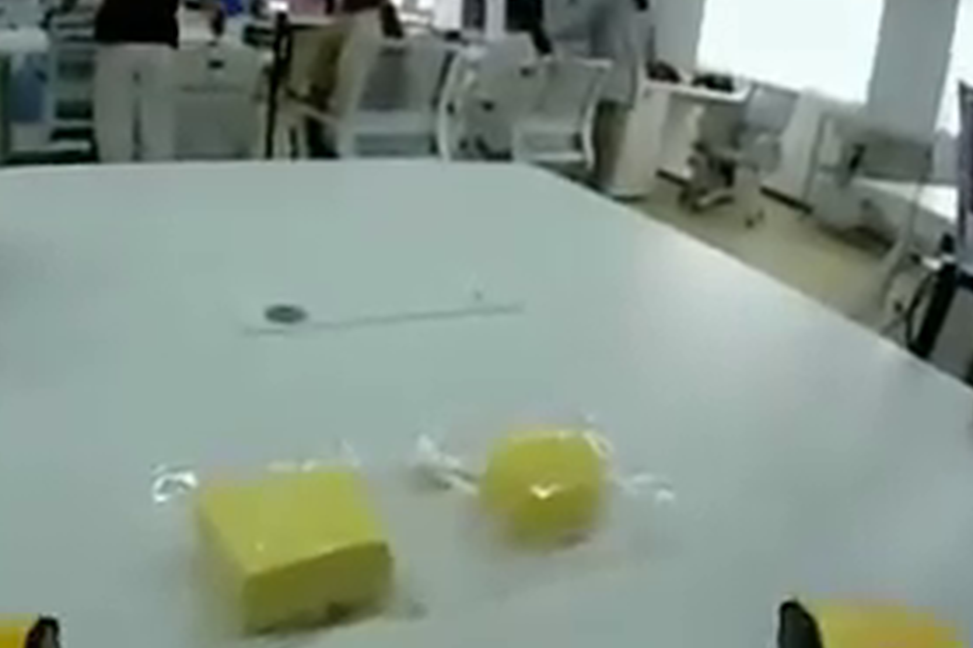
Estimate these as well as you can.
How wide is the round yellow silicone block, for grasping purposes? Report lengths in centimeters. Answer: ~7.7 cm
How far off is the round yellow silicone block from whoever took this picture? Report lengths in centimeters. Answer: ~43.3 cm
